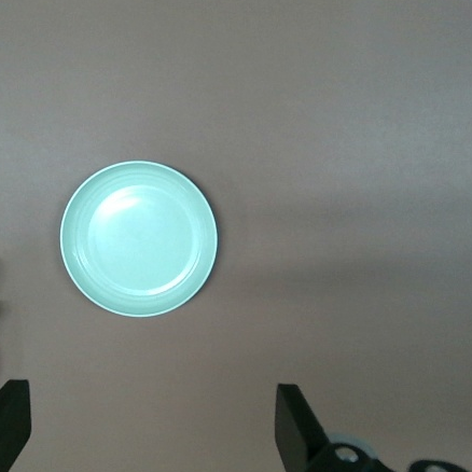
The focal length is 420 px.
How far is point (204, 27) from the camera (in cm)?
51.5
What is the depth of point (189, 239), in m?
0.547
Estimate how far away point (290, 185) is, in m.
0.542
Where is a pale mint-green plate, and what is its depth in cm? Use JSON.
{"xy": [139, 231], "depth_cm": 54.8}
